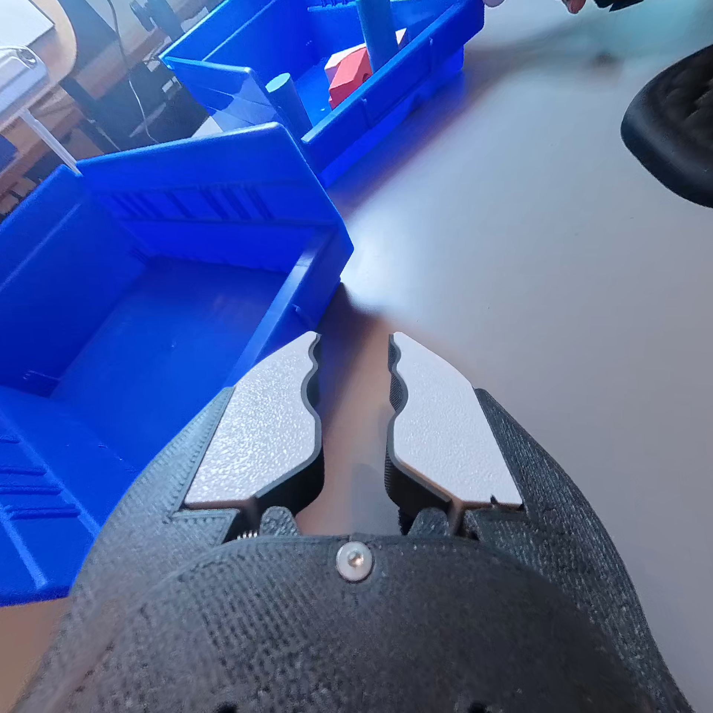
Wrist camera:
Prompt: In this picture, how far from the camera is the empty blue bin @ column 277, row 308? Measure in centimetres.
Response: The camera is 16.2 centimetres from the empty blue bin @ column 277, row 308.

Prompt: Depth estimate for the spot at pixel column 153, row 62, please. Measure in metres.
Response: Close to 1.575 metres.

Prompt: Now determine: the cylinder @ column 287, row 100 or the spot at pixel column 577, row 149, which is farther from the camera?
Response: The cylinder @ column 287, row 100 lies farther out.

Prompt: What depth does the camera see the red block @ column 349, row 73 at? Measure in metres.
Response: 0.302 metres from the camera.

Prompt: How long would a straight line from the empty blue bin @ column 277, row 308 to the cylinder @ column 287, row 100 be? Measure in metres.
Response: Straight line: 0.248 metres.

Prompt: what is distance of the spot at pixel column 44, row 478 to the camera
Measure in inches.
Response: Somewhere near 6.3 inches.

